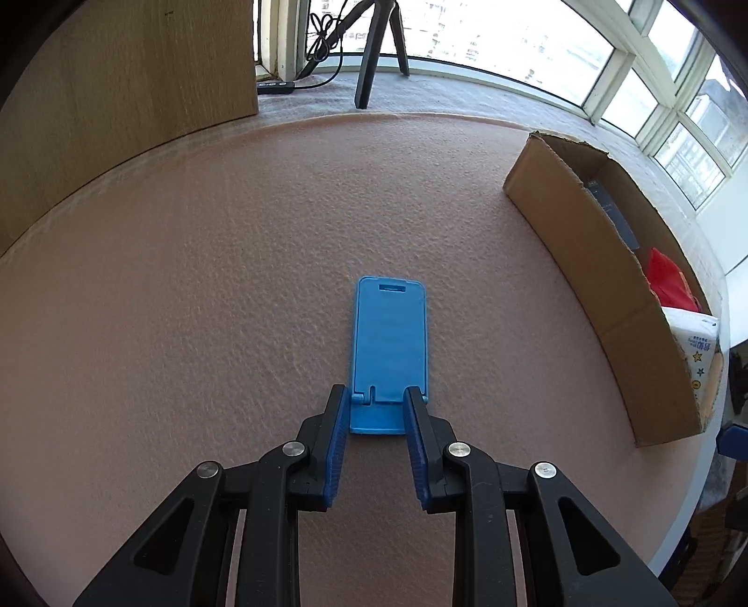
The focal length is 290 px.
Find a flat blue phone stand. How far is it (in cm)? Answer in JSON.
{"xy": [391, 336], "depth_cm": 13.4}
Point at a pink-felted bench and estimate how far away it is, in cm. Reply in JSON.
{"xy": [187, 280], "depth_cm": 13.8}
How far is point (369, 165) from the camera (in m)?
0.201
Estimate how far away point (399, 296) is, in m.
0.144
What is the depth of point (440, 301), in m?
0.157
